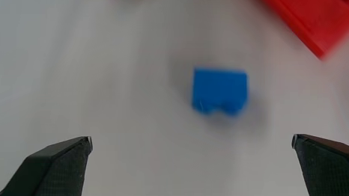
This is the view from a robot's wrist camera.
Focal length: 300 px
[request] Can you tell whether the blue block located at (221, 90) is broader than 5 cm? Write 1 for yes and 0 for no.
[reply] 0
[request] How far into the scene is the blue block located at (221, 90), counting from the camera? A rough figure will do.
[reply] 17 cm
